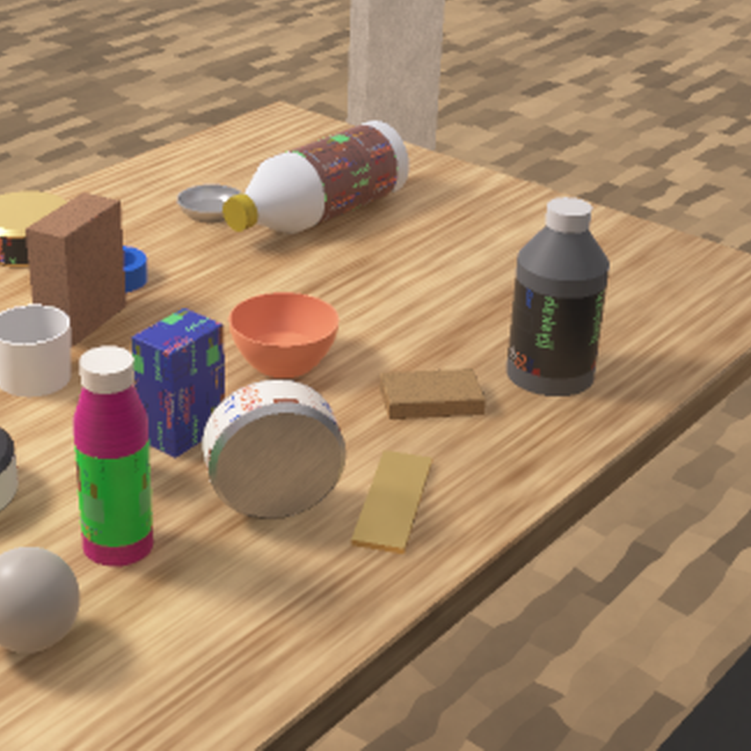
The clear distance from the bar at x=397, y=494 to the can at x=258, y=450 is 0.9 in.
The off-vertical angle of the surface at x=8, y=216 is 89 deg.
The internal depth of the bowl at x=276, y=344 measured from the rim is 1.1 in.
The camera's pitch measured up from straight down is 59 deg.
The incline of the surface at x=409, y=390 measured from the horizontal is 1 deg.
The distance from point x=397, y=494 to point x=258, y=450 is 4.1 in.
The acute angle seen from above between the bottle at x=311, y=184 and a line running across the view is 47 deg.
